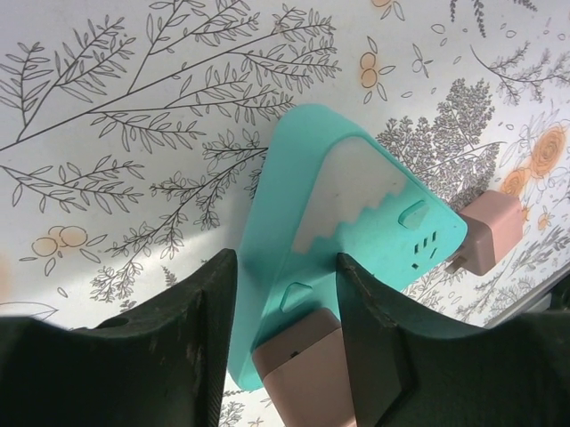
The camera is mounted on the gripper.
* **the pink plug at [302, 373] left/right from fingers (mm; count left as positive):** -7
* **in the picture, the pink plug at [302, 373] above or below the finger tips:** below
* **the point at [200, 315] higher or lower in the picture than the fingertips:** lower
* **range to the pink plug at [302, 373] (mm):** 135
